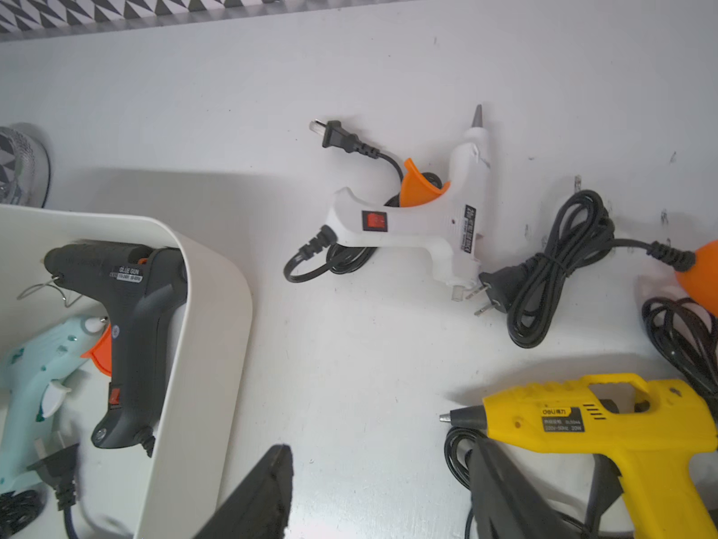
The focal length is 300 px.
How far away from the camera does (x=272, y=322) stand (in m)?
0.235

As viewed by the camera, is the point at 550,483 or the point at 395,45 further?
the point at 395,45

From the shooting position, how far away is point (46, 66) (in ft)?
1.144

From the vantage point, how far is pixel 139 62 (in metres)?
0.320

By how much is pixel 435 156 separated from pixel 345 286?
0.381 feet

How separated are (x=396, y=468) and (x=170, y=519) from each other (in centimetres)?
13.8

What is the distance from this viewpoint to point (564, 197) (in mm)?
215

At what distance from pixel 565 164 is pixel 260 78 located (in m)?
0.267

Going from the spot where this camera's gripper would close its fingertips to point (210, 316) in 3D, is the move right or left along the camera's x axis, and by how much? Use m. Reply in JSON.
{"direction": "left", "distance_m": 0.095}

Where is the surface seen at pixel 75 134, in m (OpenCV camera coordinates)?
(-0.310, -0.138, 0.316)

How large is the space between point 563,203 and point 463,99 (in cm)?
10.5

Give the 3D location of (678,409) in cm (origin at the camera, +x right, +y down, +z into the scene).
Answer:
(16.3, 6.7, 16.1)

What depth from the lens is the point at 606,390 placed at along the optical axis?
18.4cm

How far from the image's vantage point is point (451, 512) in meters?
0.189

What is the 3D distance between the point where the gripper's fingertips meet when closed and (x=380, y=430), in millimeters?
124

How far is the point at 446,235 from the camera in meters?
0.187

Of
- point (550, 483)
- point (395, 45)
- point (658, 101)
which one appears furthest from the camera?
point (395, 45)

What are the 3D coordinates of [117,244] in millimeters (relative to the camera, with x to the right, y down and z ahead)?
(-204, -19, 244)

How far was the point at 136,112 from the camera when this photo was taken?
1.006ft

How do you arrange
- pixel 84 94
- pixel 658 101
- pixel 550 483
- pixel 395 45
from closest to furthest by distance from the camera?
1. pixel 550 483
2. pixel 658 101
3. pixel 395 45
4. pixel 84 94

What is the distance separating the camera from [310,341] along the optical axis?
0.746ft

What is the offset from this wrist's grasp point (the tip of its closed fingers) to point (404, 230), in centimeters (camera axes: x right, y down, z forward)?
(2.6, -7.3, 8.2)

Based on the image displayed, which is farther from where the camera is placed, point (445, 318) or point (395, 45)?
point (395, 45)

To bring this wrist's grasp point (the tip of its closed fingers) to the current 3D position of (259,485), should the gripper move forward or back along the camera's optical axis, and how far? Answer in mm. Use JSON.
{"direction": "back", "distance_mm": 25}

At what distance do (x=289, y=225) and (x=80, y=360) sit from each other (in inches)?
8.56

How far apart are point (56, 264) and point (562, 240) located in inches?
15.77

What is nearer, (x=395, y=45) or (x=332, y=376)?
(x=332, y=376)
